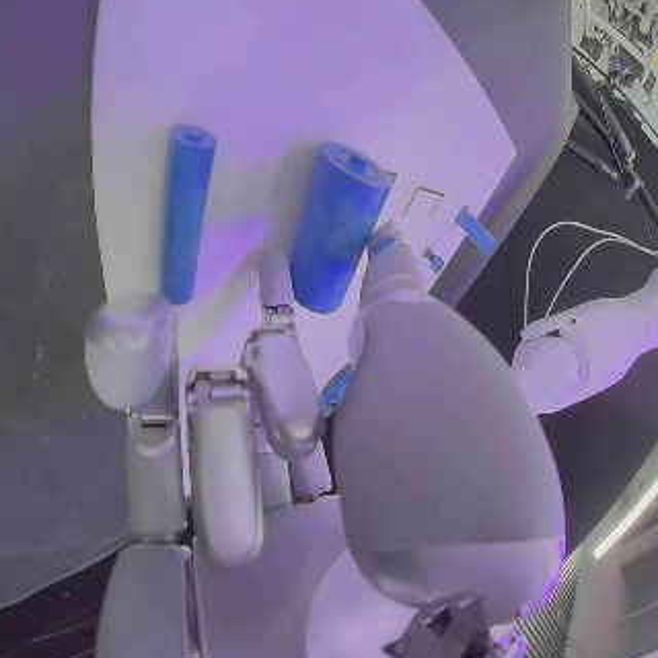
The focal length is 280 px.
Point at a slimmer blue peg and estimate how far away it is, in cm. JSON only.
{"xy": [186, 208], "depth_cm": 7.3}
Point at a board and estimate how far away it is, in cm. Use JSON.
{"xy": [307, 29], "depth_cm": 7.1}
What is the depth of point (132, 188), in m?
0.069
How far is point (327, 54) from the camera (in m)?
0.081
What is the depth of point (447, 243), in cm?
29.6
